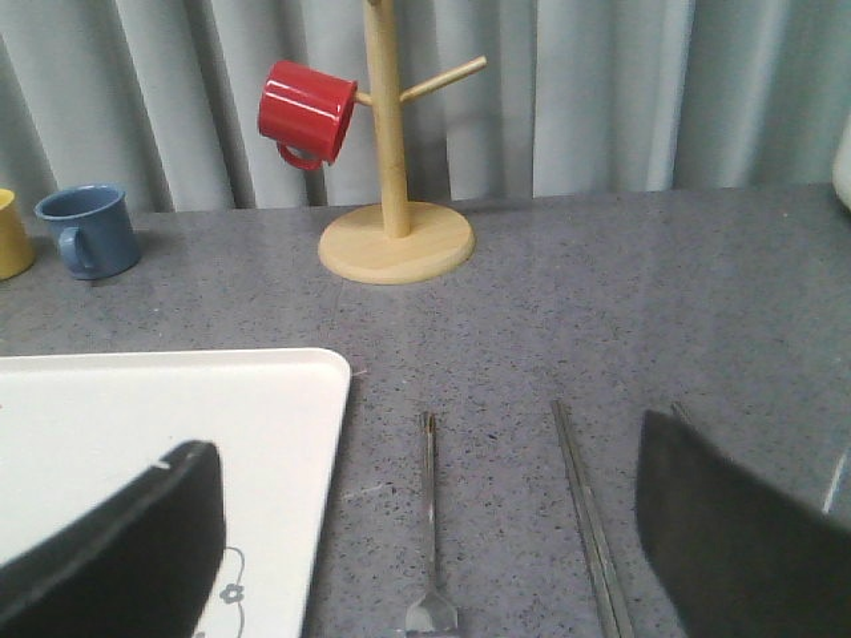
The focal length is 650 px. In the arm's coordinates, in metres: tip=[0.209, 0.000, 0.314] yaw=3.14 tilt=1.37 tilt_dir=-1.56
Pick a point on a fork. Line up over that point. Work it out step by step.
Fork: pixel (432, 617)
Going straight down, the gripper lands: below the picture
Gap right in the picture ~ -0.020 m
Gap up in the picture ~ 0.105 m
Picture right, in the arm's axes = (cos(yaw), sin(yaw)) = (cos(3.14), sin(3.14)) = (-1.000, 0.002)
Picture up, in the arm's axes = (-sin(yaw), cos(yaw)) = (-0.002, -1.000)
Move = gap right * picture right + gap up * picture up = -0.020 * (-1.000, 0.002) + 0.105 * (-0.002, -1.000) = (0.020, -0.105) m
New position = tip + move = (0.209, 0.000) + (0.020, -0.105) = (0.229, -0.105) m
Distance to move = sqrt(0.020**2 + (-0.105)**2) = 0.107 m
Lined up before moving (within 0.02 m)? 0.107 >= 0.02, so no
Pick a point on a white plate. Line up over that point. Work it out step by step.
White plate: pixel (87, 419)
Going straight down, the gripper lands: below the picture
Gap right in the picture ~ -0.248 m
Gap up in the picture ~ 0.251 m
Picture right, in the arm's axes = (cos(yaw), sin(yaw)) = (cos(3.14), sin(3.14)) = (-1.000, 0.002)
Picture up, in the arm's axes = (-sin(yaw), cos(yaw)) = (-0.002, -1.000)
Move = gap right * picture right + gap up * picture up = -0.248 * (-1.000, 0.002) + 0.251 * (-0.002, -1.000) = (0.247, -0.251) m
New position = tip + move = (0.209, 0.000) + (0.247, -0.251) = (0.456, -0.251) m
Distance to move = sqrt(0.247**2 + (-0.251)**2) = 0.352 m
Lined up before moving (within 0.02 m)? 0.352 >= 0.02, so no
